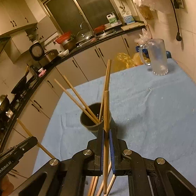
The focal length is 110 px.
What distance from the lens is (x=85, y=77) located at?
1665 mm

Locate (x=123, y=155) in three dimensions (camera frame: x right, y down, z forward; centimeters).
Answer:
(1.9, 4.4, 7.3)

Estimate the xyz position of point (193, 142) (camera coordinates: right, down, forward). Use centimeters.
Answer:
(24.1, 11.1, 17.5)

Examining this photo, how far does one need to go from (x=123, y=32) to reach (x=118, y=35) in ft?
0.247

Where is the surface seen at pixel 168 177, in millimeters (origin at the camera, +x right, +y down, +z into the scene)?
(46, 53, 45)

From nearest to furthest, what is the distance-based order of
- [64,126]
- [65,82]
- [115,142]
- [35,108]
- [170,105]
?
[115,142], [170,105], [64,126], [35,108], [65,82]

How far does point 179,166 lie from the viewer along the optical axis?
0.518ft

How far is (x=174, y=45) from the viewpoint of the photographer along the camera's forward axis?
55.0cm

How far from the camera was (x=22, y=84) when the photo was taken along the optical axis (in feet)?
3.693

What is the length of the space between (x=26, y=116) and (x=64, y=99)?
25.20 inches

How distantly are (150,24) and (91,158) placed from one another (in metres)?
1.228

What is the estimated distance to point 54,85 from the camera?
145.6 cm

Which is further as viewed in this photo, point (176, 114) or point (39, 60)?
point (39, 60)

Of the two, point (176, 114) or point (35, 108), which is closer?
point (176, 114)

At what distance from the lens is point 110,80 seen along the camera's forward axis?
21.63 inches

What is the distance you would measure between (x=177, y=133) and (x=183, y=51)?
0.543 meters

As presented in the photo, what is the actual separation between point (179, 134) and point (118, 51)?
1321 millimetres

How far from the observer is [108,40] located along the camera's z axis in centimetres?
123.5

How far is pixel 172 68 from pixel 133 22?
53.06 inches

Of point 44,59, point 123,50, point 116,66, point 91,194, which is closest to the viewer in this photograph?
point 91,194

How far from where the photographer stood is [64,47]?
165.6 centimetres

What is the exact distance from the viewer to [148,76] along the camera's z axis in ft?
1.444

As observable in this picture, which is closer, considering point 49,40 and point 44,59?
point 44,59
